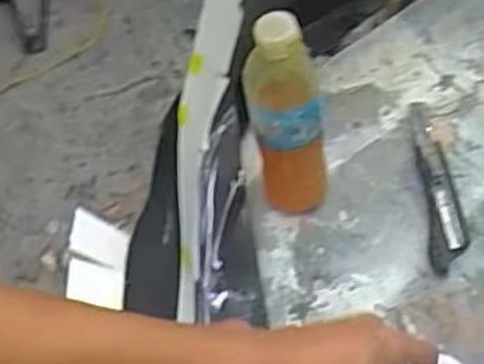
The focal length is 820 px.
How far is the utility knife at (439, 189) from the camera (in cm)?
78.6
